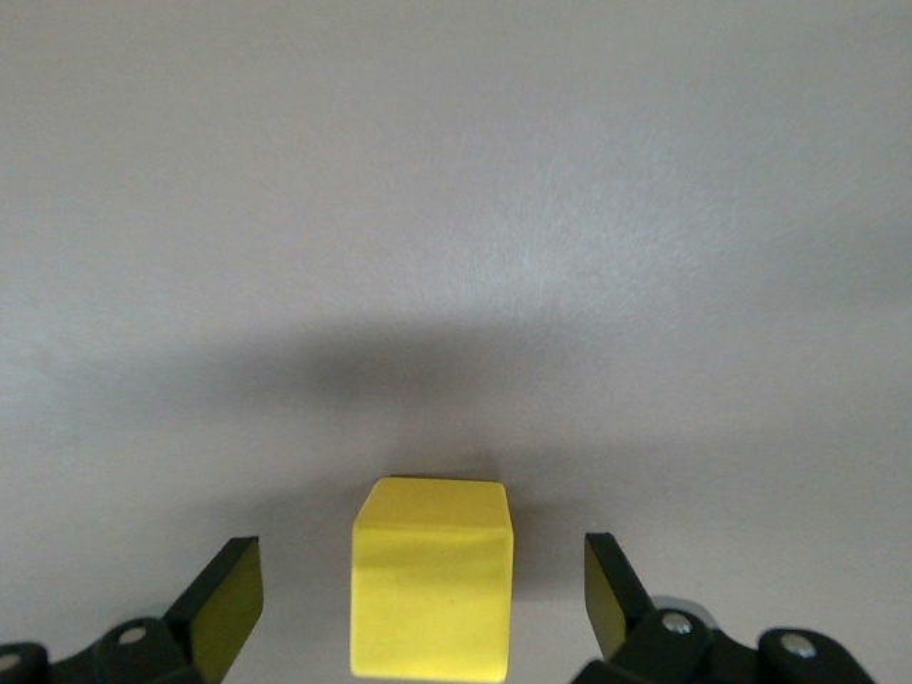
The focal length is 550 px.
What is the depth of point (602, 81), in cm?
20.0
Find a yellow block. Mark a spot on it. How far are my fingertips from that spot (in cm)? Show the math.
Where the fingertips would meet: pixel (423, 545), depth ≈ 16.4 cm
Yellow block: pixel (429, 576), depth ≈ 16.3 cm
Forward = object depth - fingertip depth = 16.3 - 16.4 = -0.1 cm
Right of the fingertips ≈ 0.2 cm
Down from the fingertips ≈ 0.9 cm
Distance = sqrt(forward^2 + right^2 + down^2) = sqrt((-0.1)^2 + 0.2^2 + 0.9^2) = 0.9 cm
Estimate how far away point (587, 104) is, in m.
0.201
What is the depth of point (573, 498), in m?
0.210
